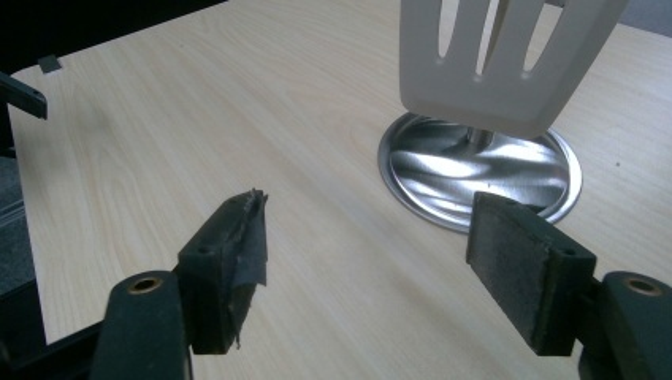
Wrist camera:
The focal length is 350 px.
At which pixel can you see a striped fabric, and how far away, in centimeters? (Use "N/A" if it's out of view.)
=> N/A
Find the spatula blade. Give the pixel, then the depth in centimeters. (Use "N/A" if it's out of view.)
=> (507,54), 13.1 cm
